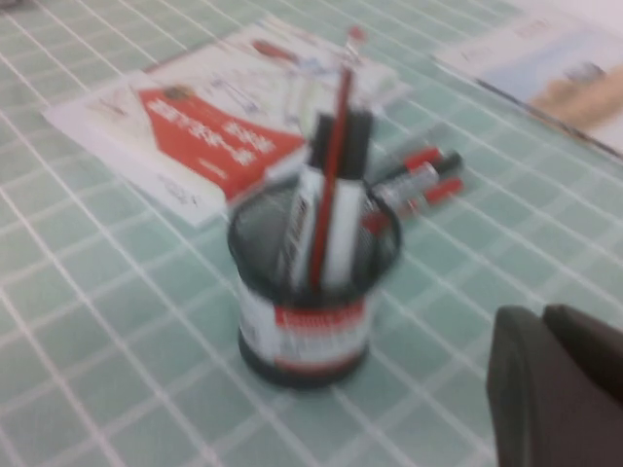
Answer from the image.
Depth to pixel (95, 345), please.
14.6 inches from the camera.

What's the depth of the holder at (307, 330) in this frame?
It's roughly 12.2 inches from the lens.

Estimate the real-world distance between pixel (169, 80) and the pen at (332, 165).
Best guess: 12.5 inches.

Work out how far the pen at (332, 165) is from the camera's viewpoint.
The pen at (332, 165) sits about 11.7 inches away.

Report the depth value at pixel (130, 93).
I'd say 21.2 inches.

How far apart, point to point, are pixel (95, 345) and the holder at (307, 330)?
Roughly 5.8 inches in a straight line.

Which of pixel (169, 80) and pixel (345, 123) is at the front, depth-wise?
Pixel (345, 123), by the look of it.

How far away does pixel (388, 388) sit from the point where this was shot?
Maybe 14.1 inches.

